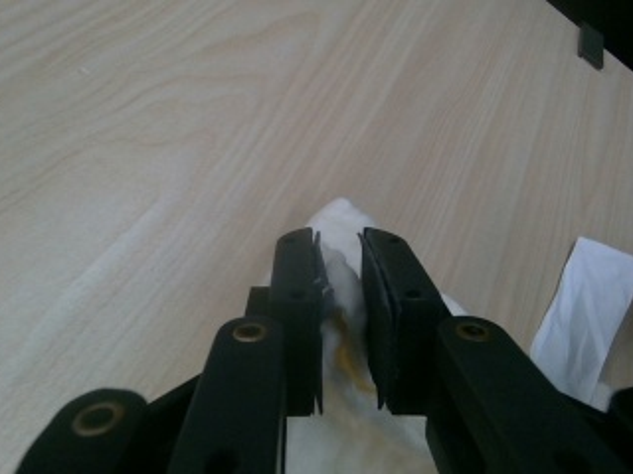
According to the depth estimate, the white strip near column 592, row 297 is 20.3 centimeters from the camera.
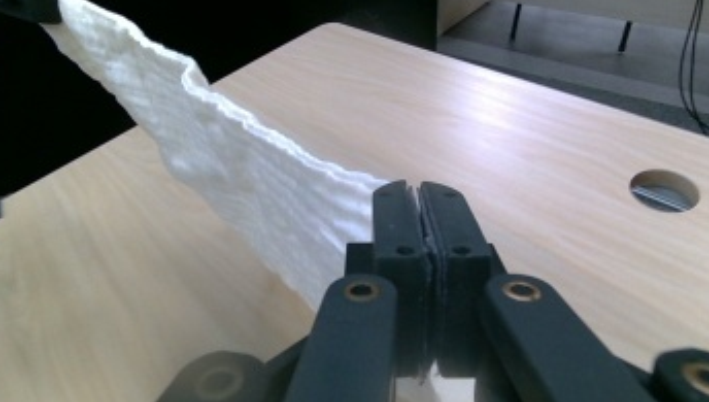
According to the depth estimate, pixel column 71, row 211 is 50.4 centimeters from the camera.
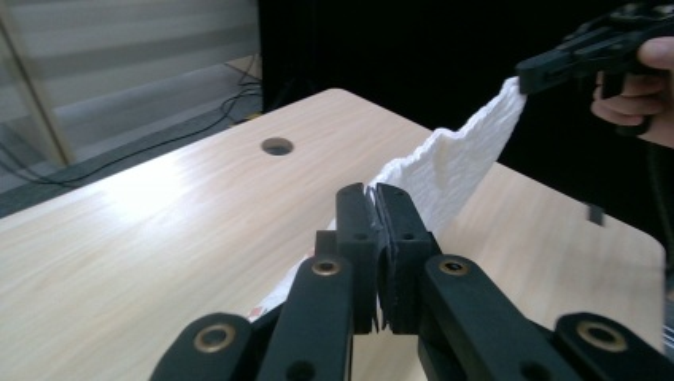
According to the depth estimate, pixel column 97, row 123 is 146.0 centimeters from the camera.
